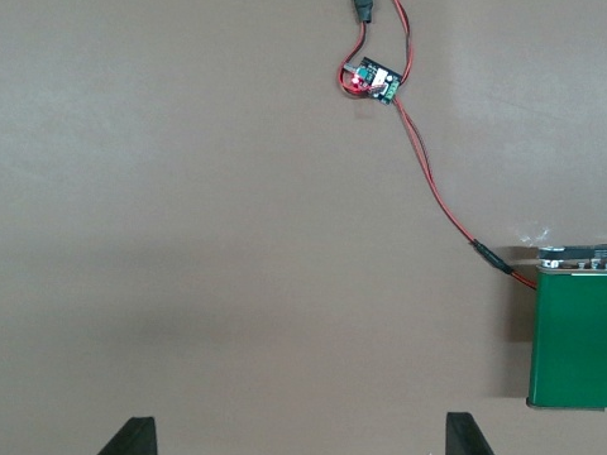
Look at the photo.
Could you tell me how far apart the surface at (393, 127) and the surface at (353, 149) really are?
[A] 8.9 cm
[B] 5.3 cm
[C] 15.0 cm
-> B
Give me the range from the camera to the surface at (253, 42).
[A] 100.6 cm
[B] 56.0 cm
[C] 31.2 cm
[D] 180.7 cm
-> B
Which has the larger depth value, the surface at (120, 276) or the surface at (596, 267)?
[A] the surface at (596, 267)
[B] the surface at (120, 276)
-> B
